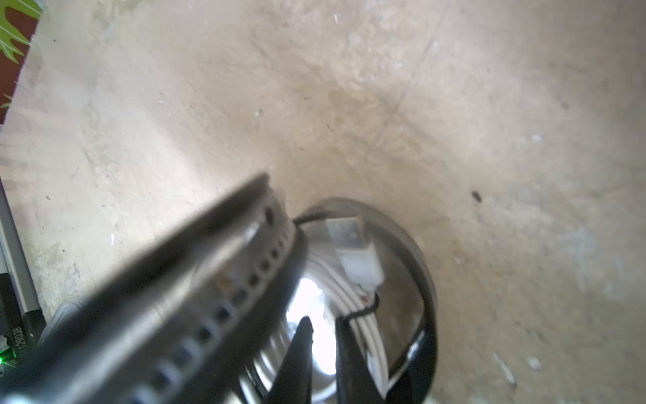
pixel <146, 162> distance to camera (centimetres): 17.2
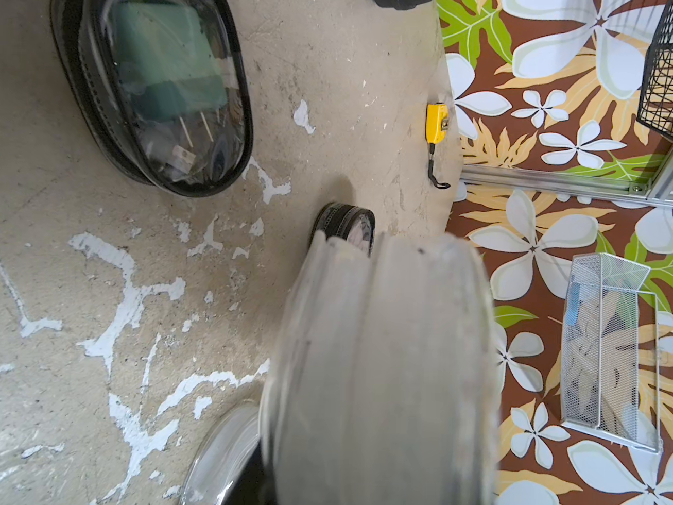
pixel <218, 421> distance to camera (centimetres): 28.6
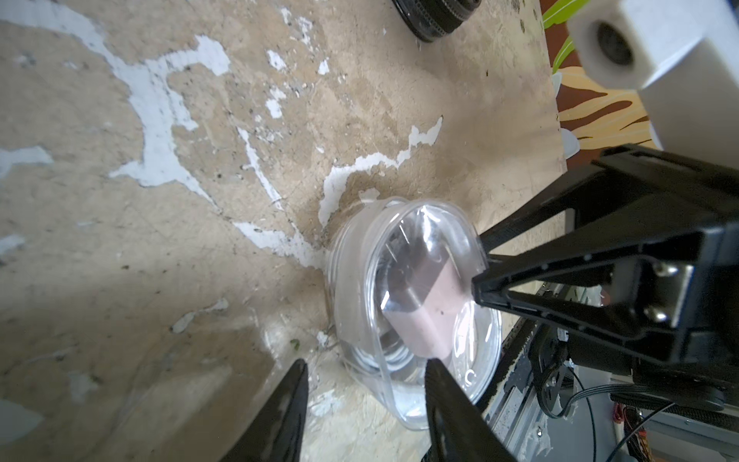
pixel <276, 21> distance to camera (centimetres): 12.0
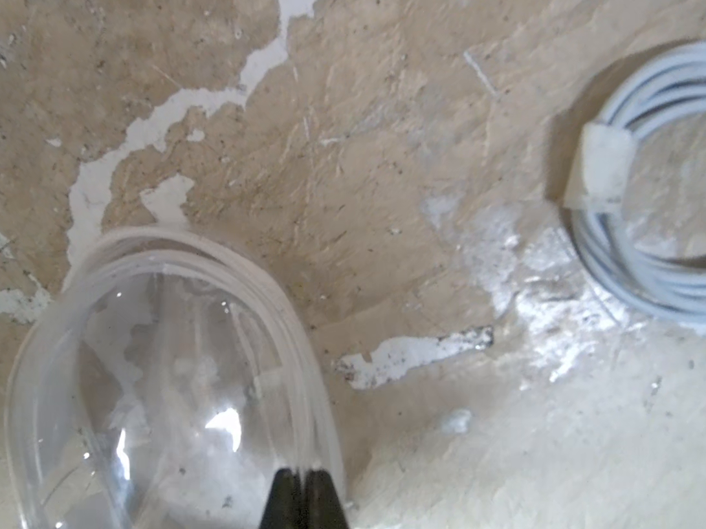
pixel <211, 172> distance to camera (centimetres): 11.6
